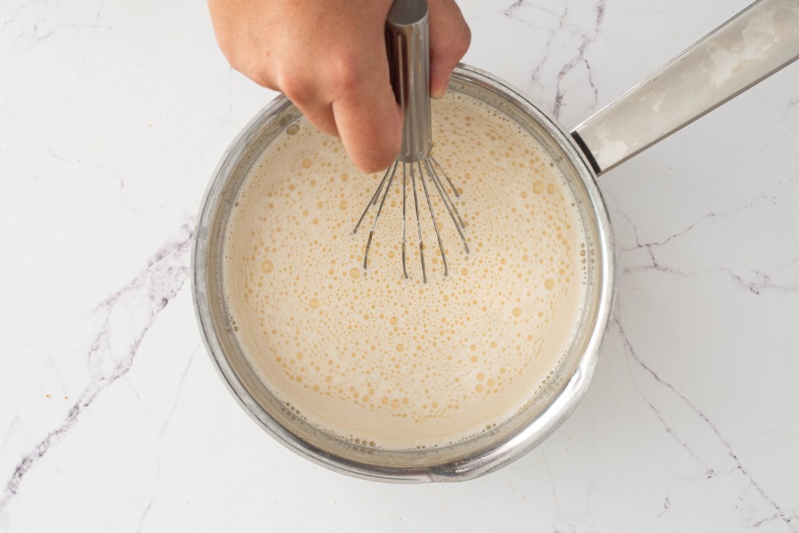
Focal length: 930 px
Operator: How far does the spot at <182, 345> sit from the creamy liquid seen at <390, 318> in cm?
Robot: Roughly 10.0 cm.
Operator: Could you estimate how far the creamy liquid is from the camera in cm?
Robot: Roughly 43.0 cm.
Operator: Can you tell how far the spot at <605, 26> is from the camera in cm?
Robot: Roughly 44.9 cm.
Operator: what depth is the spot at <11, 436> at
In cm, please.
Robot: Roughly 44.5 cm.
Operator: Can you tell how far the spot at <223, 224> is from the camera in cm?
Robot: Roughly 41.2 cm.
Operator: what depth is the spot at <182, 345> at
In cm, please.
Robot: Roughly 44.0 cm.
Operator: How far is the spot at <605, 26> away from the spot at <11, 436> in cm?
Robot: Roughly 34.7 cm.
